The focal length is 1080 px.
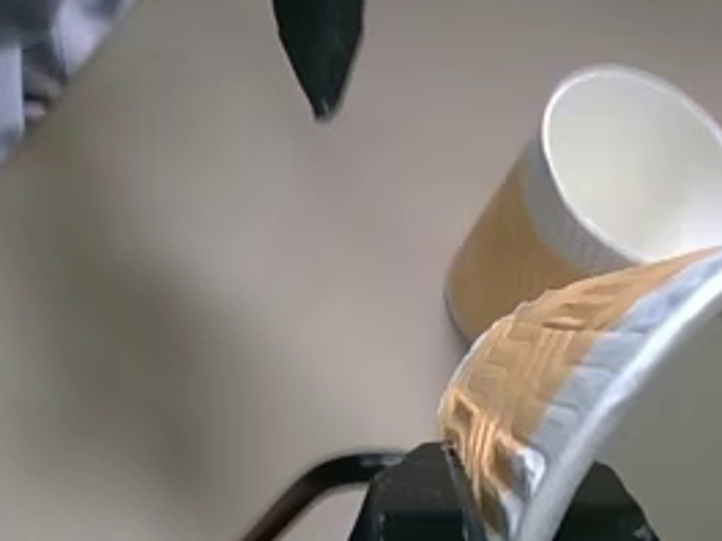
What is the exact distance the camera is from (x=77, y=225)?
13.43 inches

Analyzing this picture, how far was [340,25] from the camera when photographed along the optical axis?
234 millimetres

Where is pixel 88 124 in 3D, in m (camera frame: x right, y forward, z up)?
(-0.091, 0.363, 0.048)

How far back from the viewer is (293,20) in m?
0.246

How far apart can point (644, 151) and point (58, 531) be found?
206 millimetres

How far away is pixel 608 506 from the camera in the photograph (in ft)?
0.237

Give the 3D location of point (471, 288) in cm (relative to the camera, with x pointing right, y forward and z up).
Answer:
(3.7, 36.3, -0.7)

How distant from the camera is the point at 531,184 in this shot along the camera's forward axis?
31.9 cm

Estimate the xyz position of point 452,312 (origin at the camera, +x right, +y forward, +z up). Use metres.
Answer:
(0.032, 0.381, -0.016)

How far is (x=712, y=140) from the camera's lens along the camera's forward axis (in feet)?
1.100

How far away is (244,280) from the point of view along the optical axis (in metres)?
0.358

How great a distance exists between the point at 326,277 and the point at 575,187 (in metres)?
0.094

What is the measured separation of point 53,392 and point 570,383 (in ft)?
0.845

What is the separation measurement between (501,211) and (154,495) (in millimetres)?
137

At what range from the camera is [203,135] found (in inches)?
15.00

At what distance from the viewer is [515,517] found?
0.070 m
